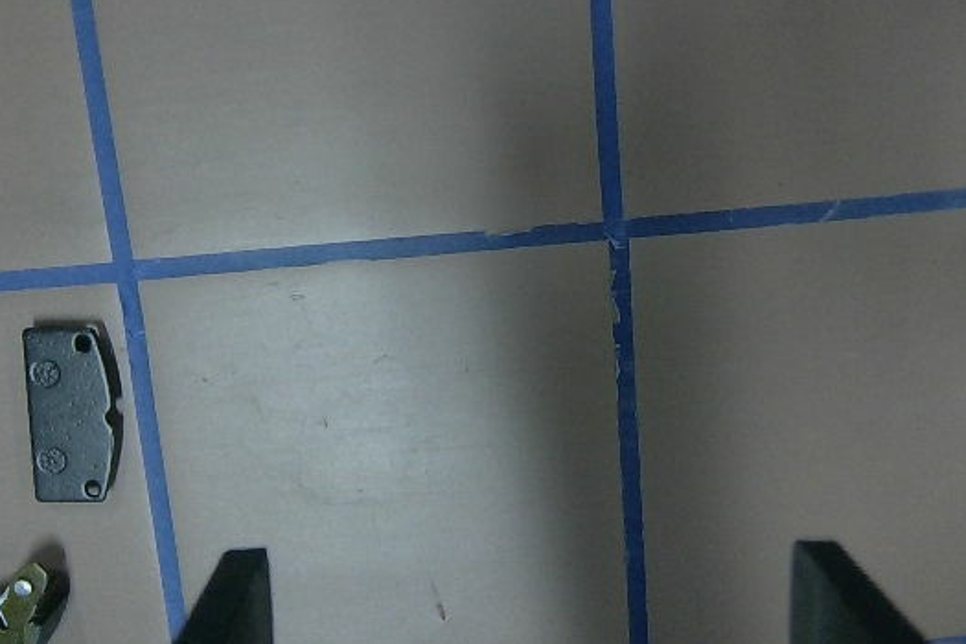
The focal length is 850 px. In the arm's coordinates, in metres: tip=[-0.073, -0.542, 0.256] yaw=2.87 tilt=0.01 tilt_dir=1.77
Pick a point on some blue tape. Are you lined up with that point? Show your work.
Blue tape: at (142, 378)
Spot straight below the gripper: (485, 308)
Offset right in the image ≈ -0.172 m
Offset up in the image ≈ -0.032 m
Image right, in the arm's axes = (cos(yaw), sin(yaw)) = (cos(2.87), sin(2.87)) = (-0.963, 0.268)
Image up, in the arm's axes = (-sin(yaw), cos(yaw)) = (-0.268, -0.963)
Move = offset right × image right + offset up × image up = -0.172 × (-0.963, 0.268) + (-0.032) × (-0.268, -0.963) = (0.174, -0.015) m
New position = tip + move = (-0.073, -0.542) + (0.174, -0.015) = (0.101, -0.557) m
Length of the move = √(0.174² + (-0.015)²) = 0.175 m
Lined up (within 0.02 m)? 0.175 ≥ 0.02, so no
